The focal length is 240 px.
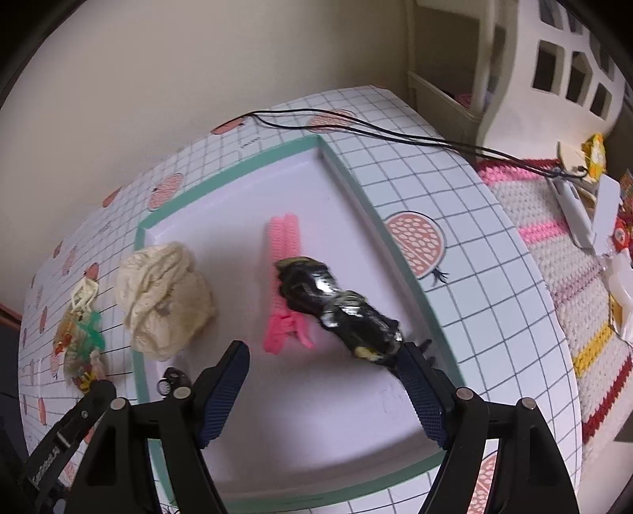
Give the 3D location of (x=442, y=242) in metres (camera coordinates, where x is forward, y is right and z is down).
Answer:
(0.184, 0.101, -0.031)

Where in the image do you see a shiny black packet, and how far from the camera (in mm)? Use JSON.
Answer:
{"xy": [340, 308], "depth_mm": 119}

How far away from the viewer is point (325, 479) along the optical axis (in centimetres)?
12.7

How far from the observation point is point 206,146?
1.033ft

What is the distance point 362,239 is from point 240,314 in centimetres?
11.5

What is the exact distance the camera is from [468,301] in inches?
6.32

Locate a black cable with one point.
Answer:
(356, 127)

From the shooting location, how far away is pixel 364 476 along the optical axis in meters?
0.123

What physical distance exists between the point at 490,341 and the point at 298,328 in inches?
5.53

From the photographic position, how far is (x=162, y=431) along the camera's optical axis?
51mm

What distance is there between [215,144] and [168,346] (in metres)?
0.305

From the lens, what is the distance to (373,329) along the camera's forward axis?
11.8cm

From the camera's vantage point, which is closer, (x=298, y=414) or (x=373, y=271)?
(x=298, y=414)

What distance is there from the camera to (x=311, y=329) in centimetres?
17.2

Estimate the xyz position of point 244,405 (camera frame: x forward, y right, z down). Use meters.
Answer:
(0.158, -0.057, 0.094)

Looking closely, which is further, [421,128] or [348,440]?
[421,128]

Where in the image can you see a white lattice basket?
[554,67]

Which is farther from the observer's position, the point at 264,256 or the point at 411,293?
the point at 264,256

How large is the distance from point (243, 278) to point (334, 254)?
3.09 inches

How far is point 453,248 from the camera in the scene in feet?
0.590
